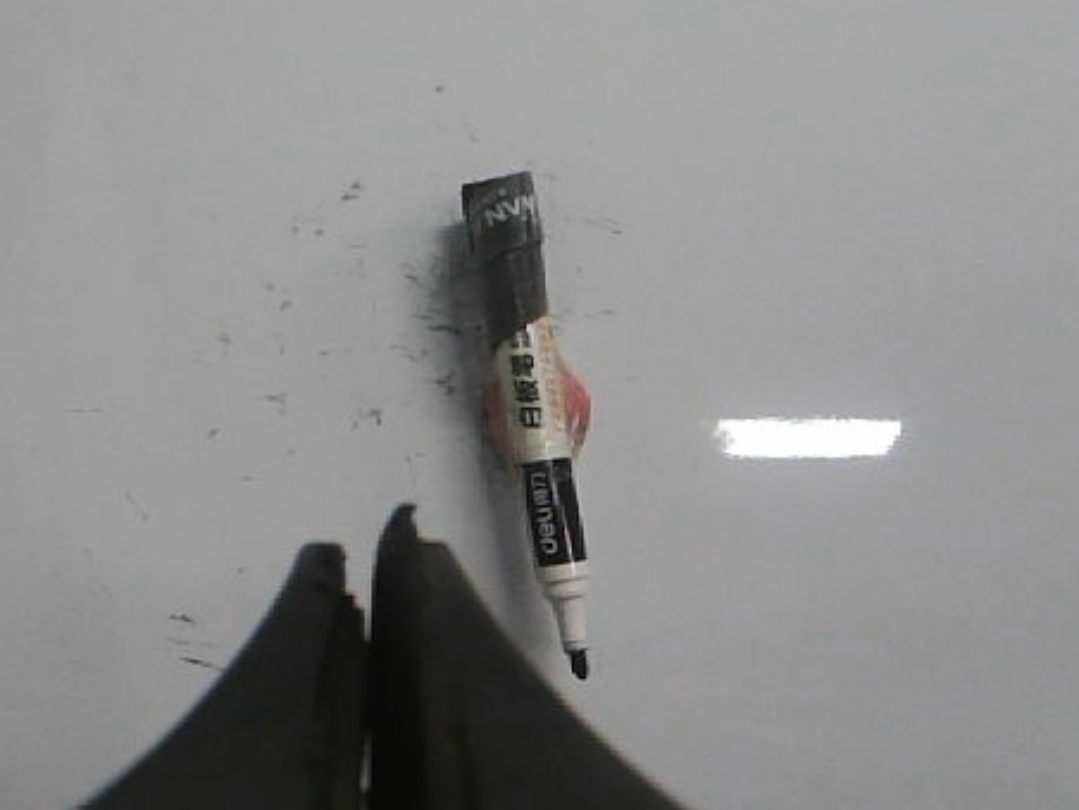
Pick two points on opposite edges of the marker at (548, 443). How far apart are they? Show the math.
True size ≈ 11.7 cm
Endpoints: (481, 181), (587, 594)
Size in the image = √((587 − 481)² + (594 − 181)²) = 426 px
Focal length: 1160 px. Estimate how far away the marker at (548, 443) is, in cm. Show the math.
Distance from the camera = focal length × true size / size in the image = 1160 × 11.7 / 426 = 31.9 cm
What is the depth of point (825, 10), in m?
0.355
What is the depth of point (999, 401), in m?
0.341
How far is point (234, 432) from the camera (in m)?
0.349
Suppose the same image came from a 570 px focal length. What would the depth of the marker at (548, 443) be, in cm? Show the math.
Distance from the camera = focal length × true size / size in the image = 570 × 11.7 / 426 = 15.7 cm
